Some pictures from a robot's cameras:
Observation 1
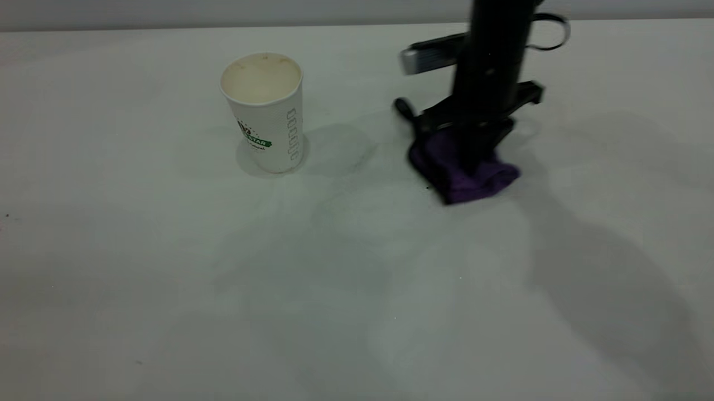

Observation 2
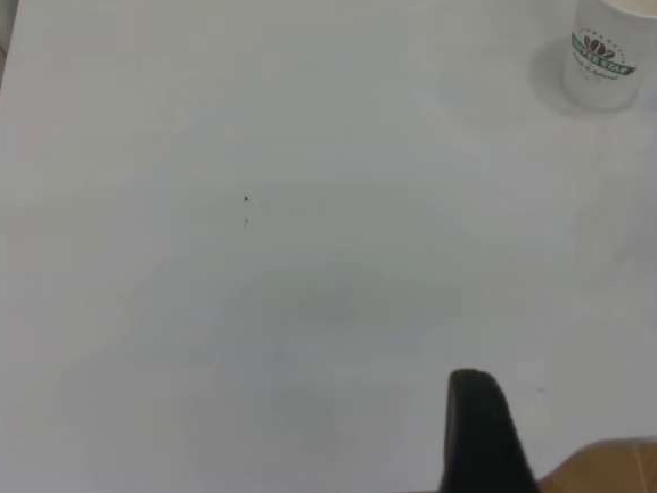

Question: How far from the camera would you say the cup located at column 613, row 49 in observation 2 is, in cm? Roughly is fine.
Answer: 50

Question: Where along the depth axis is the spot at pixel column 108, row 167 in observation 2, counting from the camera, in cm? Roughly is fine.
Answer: 57

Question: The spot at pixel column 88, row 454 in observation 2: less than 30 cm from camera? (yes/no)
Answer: No

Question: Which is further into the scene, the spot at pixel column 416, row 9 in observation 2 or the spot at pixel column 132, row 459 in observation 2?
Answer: spot at pixel column 416, row 9 in observation 2

